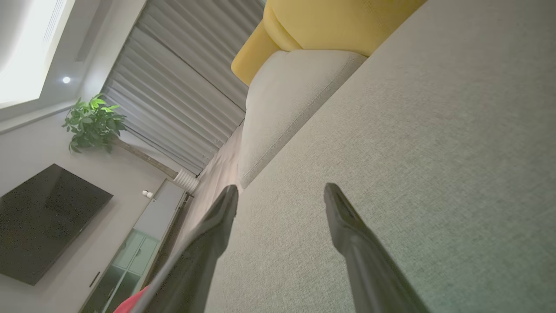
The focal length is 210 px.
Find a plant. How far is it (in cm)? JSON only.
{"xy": [93, 124], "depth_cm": 277.2}
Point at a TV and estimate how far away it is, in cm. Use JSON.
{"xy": [43, 222], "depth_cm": 193.8}
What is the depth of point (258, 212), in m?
0.353
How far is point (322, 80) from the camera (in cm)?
62.6
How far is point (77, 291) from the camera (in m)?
1.839
